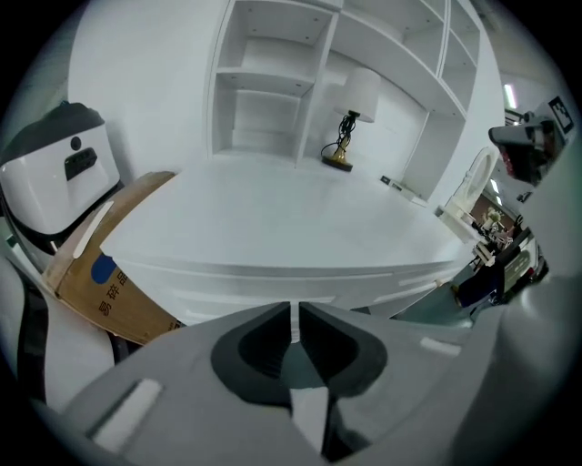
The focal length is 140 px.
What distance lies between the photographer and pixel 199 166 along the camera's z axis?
0.288 metres

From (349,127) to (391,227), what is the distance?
1.388 ft

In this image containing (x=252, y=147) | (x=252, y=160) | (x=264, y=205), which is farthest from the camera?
(x=252, y=147)

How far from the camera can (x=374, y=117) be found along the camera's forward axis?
1.145ft

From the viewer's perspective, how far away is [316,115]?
47.3 cm

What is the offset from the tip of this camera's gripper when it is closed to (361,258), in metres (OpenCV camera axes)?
(0.078, -0.024, 0.049)

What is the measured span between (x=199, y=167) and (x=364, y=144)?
70.9 centimetres

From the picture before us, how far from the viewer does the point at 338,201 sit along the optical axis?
27.4 centimetres

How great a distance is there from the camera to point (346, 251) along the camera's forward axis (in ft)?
0.537

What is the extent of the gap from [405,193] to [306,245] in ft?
2.214

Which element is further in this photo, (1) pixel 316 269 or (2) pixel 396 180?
(2) pixel 396 180

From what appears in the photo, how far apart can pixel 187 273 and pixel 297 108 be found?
2.172 feet

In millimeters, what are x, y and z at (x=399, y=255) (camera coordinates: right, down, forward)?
(169, 32, 184)

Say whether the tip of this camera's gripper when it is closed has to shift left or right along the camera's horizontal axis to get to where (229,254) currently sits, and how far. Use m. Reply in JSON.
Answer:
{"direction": "left", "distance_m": 0.069}

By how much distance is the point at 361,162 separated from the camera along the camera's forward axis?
61.5 centimetres

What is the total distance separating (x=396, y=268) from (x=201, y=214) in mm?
280

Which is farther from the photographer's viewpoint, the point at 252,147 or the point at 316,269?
the point at 252,147

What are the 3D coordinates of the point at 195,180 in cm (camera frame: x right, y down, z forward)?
(-18.8, -10.7, 22.6)

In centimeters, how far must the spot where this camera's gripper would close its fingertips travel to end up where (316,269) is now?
3.7

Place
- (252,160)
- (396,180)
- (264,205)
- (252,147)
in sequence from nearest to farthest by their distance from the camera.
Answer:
(264,205) < (252,160) < (252,147) < (396,180)

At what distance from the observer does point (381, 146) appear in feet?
1.881

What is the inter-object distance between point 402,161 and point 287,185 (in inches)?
31.93

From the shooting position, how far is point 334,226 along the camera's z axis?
200 millimetres

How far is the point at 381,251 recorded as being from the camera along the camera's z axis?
17.9 cm

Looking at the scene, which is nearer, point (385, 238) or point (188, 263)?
point (188, 263)

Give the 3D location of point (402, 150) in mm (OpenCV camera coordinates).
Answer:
(624, -480, 582)
